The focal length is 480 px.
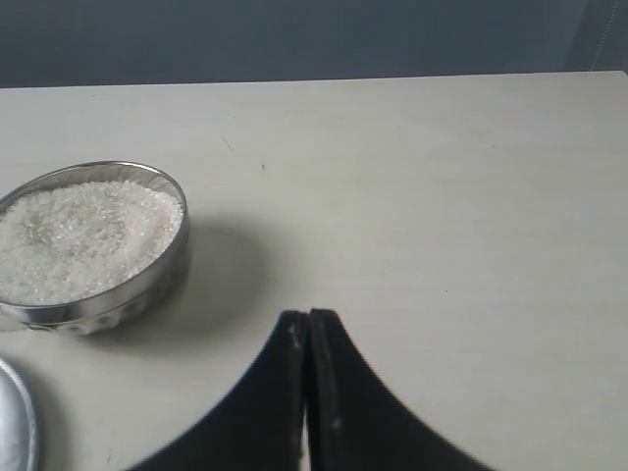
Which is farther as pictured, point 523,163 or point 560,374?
point 523,163

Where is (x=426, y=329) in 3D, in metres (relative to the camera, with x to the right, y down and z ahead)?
(0.078, 0.078, 0.332)

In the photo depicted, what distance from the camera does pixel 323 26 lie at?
809mm

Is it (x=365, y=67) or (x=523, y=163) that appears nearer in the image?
(x=523, y=163)

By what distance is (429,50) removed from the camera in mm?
861

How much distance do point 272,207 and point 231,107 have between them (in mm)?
184

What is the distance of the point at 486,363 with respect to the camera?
1.023 ft

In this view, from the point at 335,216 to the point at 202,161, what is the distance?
0.504 ft

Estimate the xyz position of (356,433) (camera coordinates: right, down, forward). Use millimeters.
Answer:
(6, 30, 68)

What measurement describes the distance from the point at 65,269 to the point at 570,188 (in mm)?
412

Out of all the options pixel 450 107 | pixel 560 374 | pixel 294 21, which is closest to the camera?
pixel 560 374

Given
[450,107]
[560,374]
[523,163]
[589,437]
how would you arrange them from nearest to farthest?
1. [589,437]
2. [560,374]
3. [523,163]
4. [450,107]

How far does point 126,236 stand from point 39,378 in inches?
4.03

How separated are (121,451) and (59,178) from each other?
20.0 cm

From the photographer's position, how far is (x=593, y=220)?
0.408 metres

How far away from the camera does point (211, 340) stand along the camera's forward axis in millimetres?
329

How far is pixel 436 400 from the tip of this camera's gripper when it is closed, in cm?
20.6

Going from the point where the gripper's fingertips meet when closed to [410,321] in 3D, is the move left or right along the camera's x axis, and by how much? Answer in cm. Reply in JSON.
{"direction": "right", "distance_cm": 6.9}

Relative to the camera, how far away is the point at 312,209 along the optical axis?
1.395ft

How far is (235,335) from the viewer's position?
1.086 ft

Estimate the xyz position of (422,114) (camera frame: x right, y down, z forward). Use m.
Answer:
(0.122, -0.112, 0.538)

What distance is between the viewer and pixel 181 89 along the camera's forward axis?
0.592 m

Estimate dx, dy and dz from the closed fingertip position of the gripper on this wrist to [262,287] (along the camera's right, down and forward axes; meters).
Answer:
(-0.037, 0.022, 0.241)

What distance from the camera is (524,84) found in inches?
22.93

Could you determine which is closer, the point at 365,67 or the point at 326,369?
the point at 326,369

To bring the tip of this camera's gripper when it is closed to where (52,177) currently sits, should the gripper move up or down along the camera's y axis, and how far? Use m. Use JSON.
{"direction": "up", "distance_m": 0.060}

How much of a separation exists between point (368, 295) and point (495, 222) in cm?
13.6
